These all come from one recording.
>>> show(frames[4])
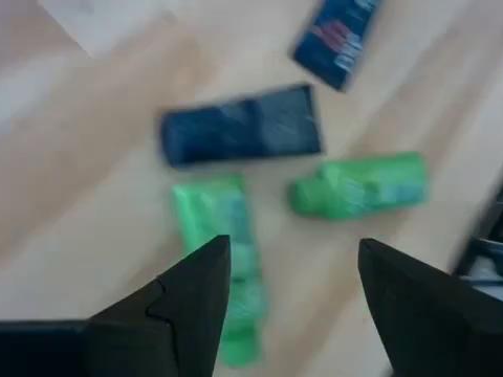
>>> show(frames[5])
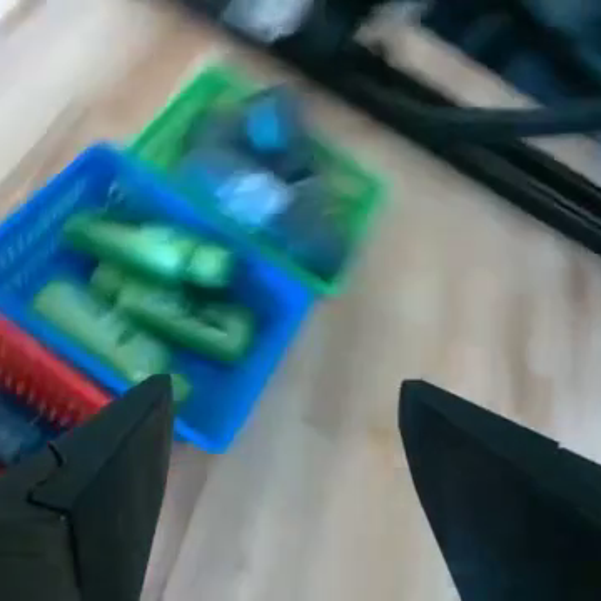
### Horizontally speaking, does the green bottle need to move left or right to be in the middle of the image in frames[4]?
Left.

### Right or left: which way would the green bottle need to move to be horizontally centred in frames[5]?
Right.

